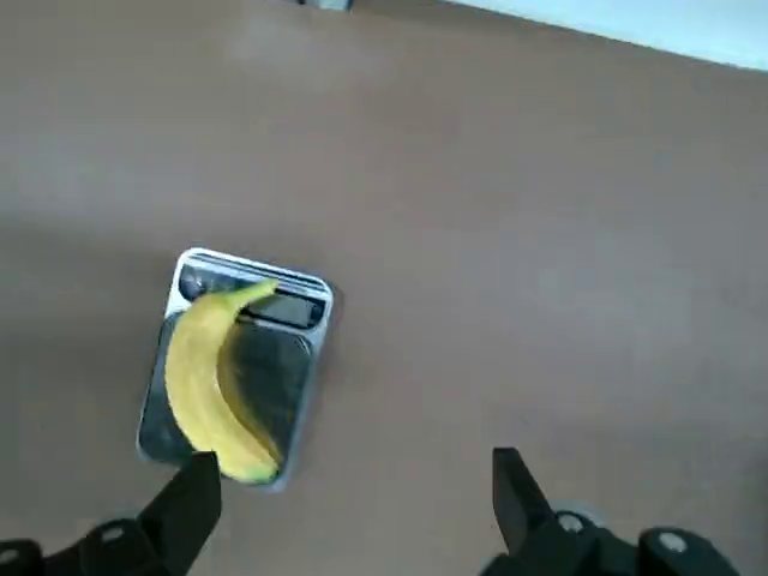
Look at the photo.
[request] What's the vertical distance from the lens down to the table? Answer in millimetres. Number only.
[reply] 436
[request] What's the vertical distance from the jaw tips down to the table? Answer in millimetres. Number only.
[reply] 282
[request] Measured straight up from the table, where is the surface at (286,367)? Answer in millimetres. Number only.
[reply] 23
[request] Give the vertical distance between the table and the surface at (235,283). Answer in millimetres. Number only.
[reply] 25
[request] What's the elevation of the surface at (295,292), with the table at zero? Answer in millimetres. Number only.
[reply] 21
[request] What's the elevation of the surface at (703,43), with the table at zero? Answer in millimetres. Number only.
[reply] 17
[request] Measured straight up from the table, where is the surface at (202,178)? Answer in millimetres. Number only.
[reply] 0
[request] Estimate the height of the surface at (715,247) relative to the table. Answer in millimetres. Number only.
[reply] 0
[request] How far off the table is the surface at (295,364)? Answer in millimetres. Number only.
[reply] 22
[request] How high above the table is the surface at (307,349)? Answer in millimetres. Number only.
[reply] 22
